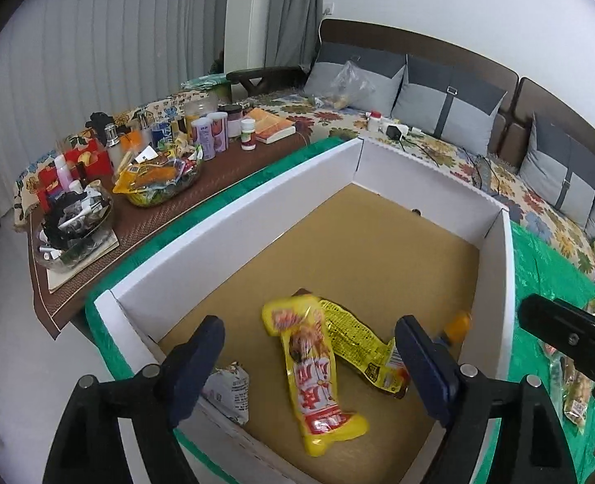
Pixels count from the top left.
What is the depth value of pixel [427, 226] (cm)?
The depth is 41.1 centimeters.
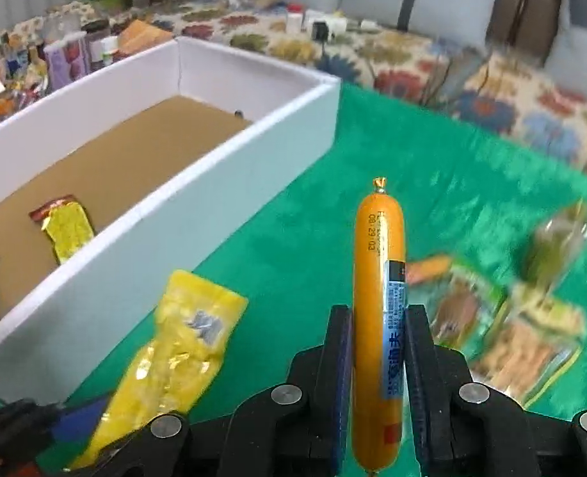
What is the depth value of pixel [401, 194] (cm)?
The depth is 46.3 centimeters.
